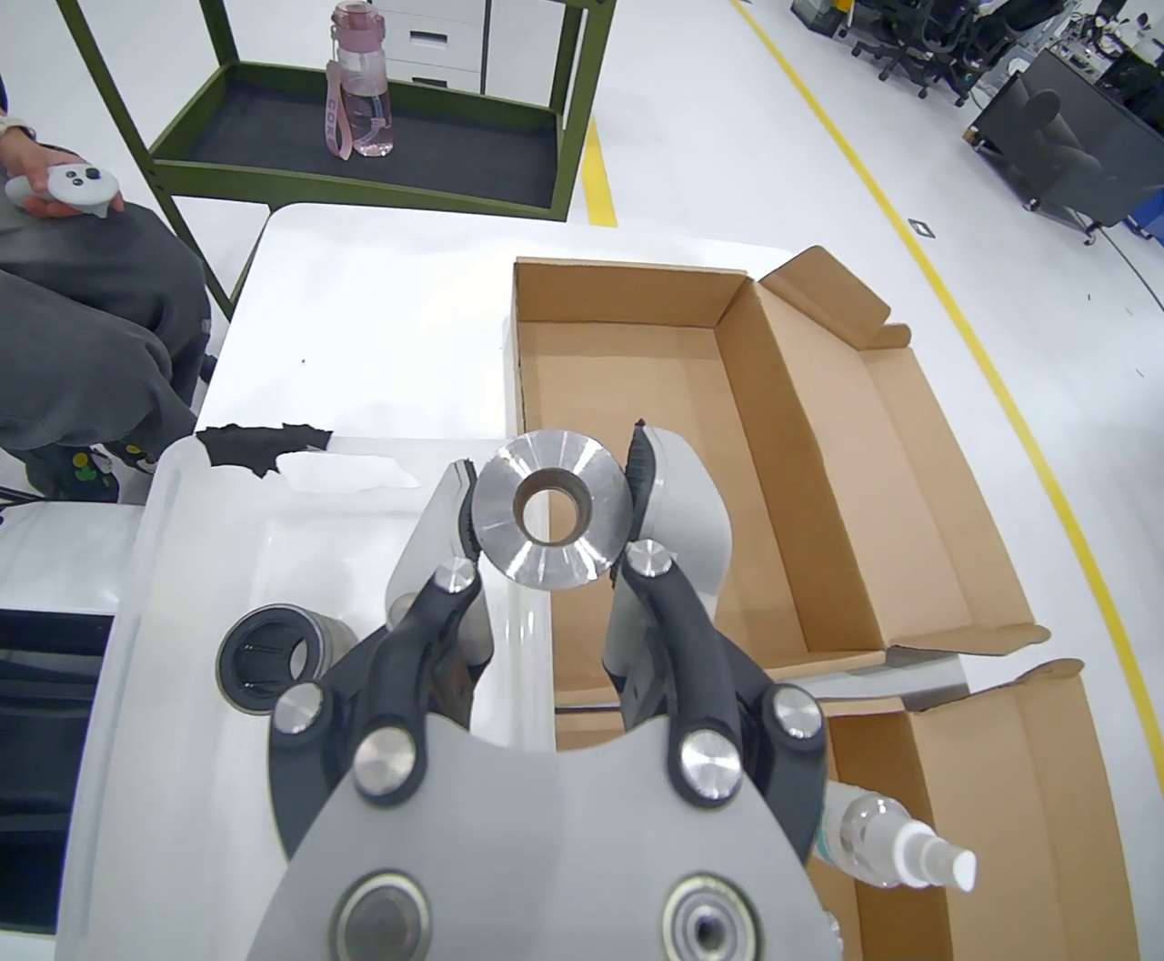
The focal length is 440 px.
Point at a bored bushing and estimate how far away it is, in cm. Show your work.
Pixel: (517, 551)
Opposite edges: (552, 429), (552, 591)
Size in the image = 591 - 429 = 162 px
Real size ≈ 4.1 cm
Depth = focal length · real size / size in the image = 440 · 4.1 / 162 = 11.1 cm
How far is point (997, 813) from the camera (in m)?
0.250
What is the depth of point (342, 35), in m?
0.598
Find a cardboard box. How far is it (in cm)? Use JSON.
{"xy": [637, 389], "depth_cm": 38.8}
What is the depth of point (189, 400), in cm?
66.8
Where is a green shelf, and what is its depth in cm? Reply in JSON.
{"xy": [365, 191], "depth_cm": 66.0}
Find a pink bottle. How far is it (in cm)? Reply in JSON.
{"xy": [361, 75], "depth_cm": 64.9}
